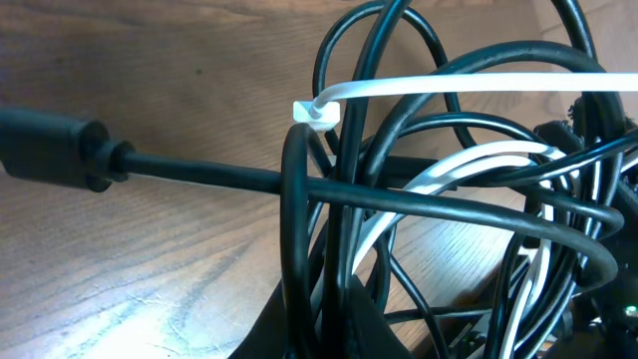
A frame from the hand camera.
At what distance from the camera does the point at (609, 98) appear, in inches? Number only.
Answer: 4.1
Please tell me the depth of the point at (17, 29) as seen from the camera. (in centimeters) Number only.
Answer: 19.8
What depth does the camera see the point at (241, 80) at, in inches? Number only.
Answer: 10.9
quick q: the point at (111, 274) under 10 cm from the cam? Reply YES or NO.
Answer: NO
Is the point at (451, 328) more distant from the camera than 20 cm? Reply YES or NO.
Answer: YES
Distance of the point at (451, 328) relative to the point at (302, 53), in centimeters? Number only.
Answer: 34.7
